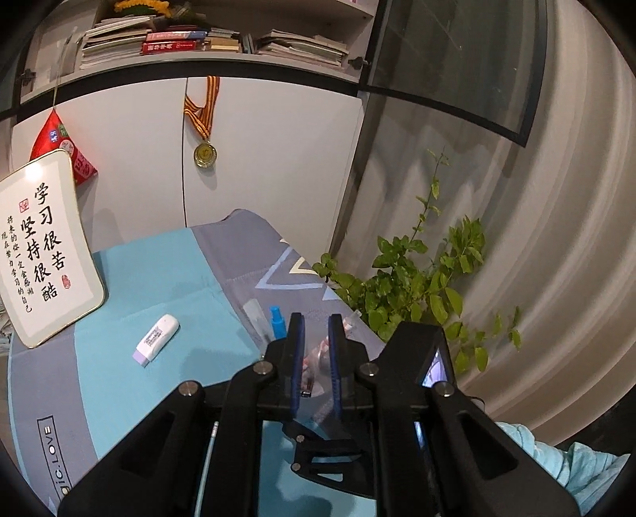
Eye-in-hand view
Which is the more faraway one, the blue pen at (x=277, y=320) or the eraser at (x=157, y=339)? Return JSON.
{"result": "eraser"}
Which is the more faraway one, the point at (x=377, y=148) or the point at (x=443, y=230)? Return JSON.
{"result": "point at (x=377, y=148)"}
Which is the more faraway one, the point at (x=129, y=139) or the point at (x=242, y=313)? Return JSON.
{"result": "point at (x=129, y=139)"}
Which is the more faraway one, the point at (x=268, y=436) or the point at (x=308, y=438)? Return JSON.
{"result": "point at (x=268, y=436)"}
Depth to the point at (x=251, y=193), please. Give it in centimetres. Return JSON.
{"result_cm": 65.9}
